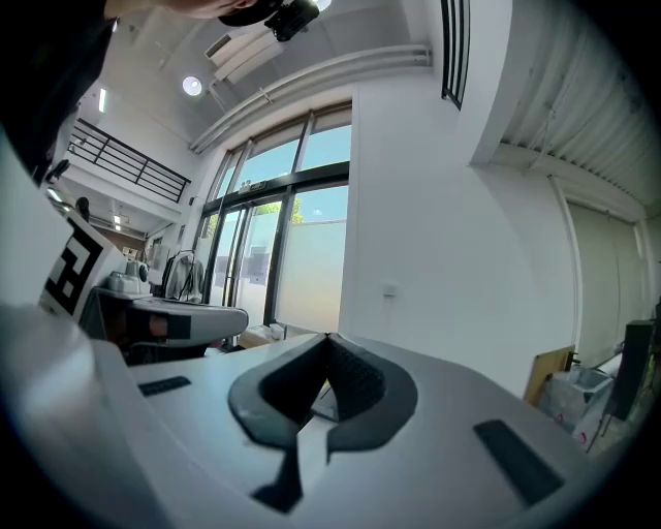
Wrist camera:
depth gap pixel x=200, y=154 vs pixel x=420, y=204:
7.0 ft
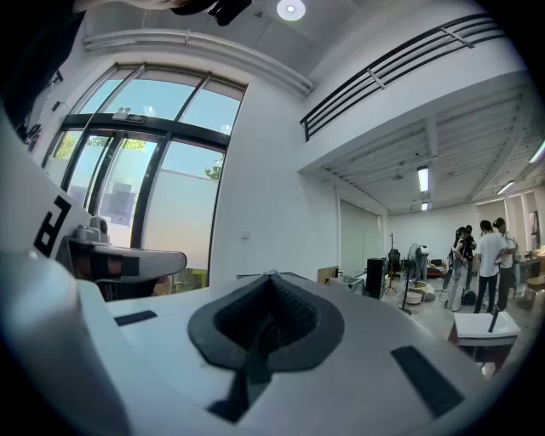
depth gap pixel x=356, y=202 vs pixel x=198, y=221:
6.0 ft
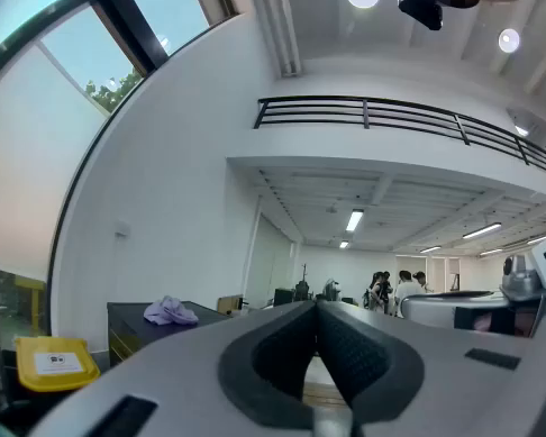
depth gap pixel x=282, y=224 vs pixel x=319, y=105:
8.4 ft
